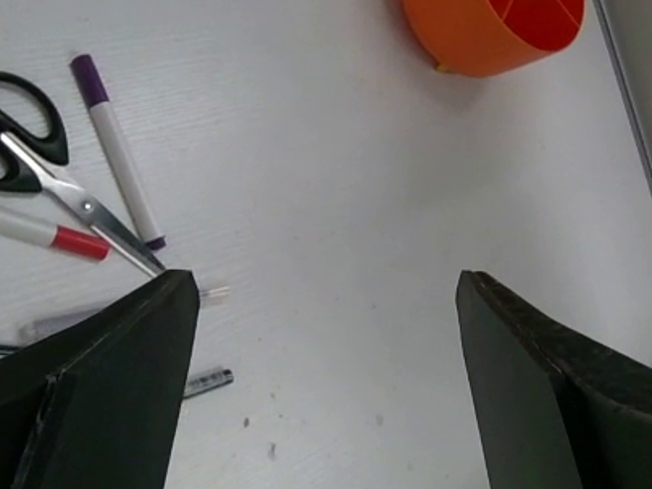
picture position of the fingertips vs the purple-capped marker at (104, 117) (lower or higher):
lower
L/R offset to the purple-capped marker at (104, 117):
0.139 m to the left
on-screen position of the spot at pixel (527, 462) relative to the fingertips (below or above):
below
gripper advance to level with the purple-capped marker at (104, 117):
0.197 m
